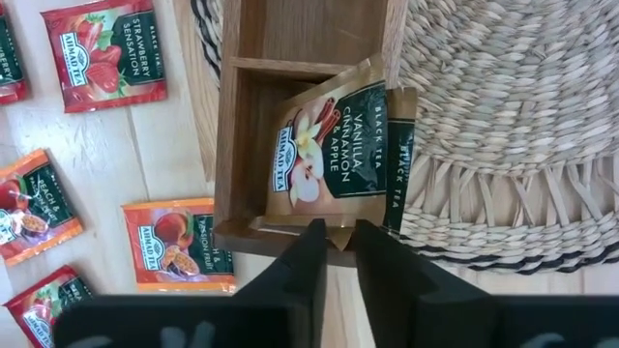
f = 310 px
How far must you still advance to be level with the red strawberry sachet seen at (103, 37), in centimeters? Roughly 12.1 cm
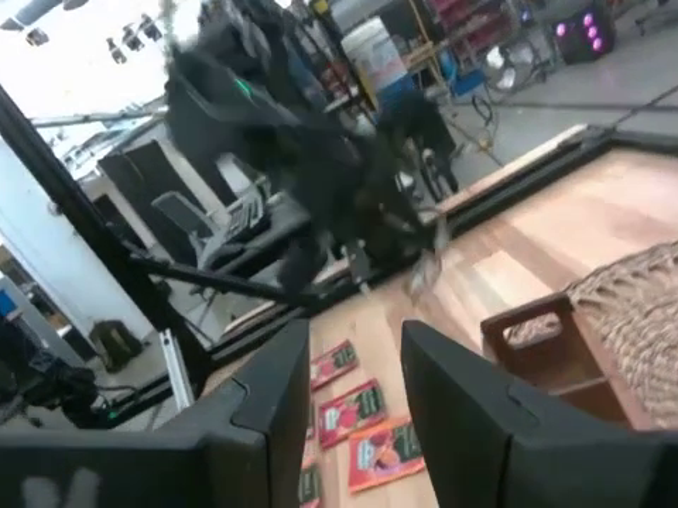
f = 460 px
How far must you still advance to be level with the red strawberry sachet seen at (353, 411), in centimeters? Roughly 29.2 cm
